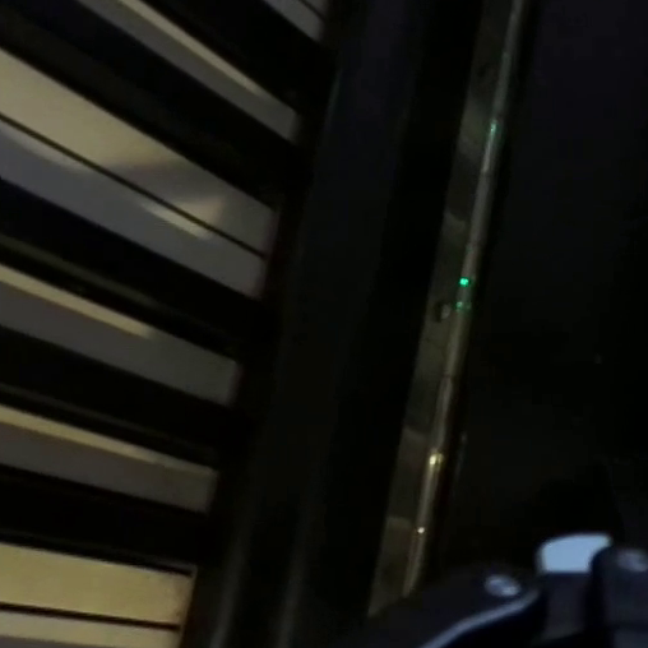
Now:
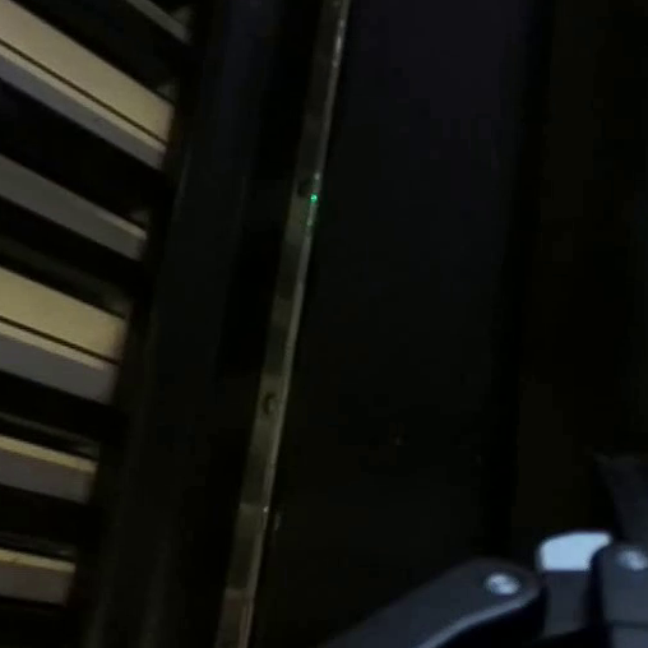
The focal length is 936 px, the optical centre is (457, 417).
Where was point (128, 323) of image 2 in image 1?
[279, 217]
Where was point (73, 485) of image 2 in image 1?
[218, 386]
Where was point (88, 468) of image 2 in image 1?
[234, 369]
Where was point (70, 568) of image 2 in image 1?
[214, 475]
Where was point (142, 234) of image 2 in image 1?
[291, 113]
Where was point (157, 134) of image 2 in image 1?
[310, 3]
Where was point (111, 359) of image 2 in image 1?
[260, 251]
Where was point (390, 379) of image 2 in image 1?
[583, 281]
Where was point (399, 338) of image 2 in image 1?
[594, 236]
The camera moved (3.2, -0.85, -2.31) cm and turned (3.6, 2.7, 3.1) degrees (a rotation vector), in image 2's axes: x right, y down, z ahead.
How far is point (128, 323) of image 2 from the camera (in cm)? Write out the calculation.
Same point in image 1: (279, 217)
Lens distortion: small
Corrected for the turn = (279, 217) rotated by (-3.6, -2.7, -3.1) degrees = (226, 287)
Disparity in x = 226 - 128 = 98 px
Pixels from centre = 226 - 457 = -231 px
Depth = (focal length * move right - pixels from centre * move ahead) / disparity = (936 * 3.2 - (-231) * (-2.31)) / 98 = (2995.2 - 533.61) / 98 = 2461.59 / 98 = 25.1 cm
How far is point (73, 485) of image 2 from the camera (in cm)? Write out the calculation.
Same point in image 1: (218, 386)
Lens distortion: small
Corrected for the turn = (218, 386) rotated by (-3.6, -2.7, -3.1) degrees = (171, 459)
Disparity in x = 171 - 73 = 98 px
Pixels from centre = 171 - 457 = -286 px
Depth = (focal length * move right - pixels from centre * move ahead) / disparity = (936 * 3.2 - (-286) * (-2.31)) / 98 = (2995.2 - 660.66) / 98 = 2334.54 / 98 = 23.8 cm
